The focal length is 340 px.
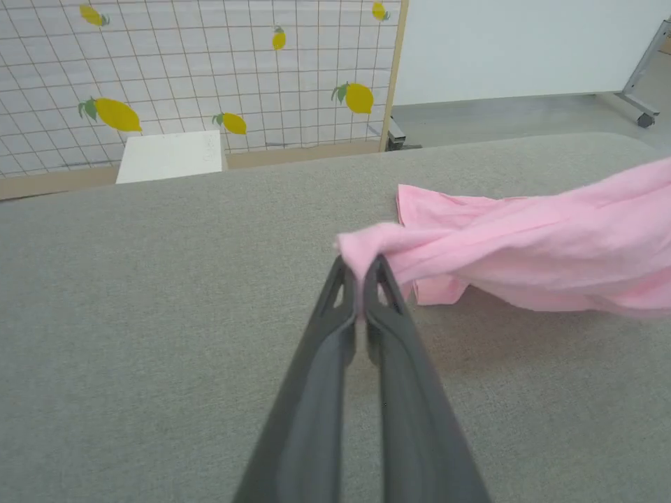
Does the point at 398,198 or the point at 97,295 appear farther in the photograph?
the point at 398,198

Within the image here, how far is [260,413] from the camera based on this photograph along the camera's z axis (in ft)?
0.82

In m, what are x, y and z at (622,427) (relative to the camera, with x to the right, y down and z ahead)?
(0.230, 0.142, 0.259)

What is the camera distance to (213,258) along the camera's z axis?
1.087 ft

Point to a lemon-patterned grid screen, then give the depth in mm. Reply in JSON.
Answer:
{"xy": [146, 76], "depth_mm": 736}

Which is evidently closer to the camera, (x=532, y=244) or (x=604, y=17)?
(x=532, y=244)

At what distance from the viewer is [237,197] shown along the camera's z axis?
0.40 meters

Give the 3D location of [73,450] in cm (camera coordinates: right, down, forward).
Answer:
(-17.7, 13.5, 23.0)

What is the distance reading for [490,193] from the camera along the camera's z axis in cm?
42.0

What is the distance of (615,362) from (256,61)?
84.0 centimetres

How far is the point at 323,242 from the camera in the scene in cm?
35.1

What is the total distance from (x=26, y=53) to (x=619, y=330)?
105.0 cm

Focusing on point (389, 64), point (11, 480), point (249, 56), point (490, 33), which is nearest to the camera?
point (11, 480)

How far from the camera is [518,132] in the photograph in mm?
1213

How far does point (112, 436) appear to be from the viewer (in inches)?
9.31

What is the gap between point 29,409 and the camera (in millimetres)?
245

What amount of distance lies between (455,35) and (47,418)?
1.25 metres

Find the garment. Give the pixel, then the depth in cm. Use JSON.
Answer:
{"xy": [421, 198], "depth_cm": 39.1}

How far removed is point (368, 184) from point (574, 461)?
13.01 inches
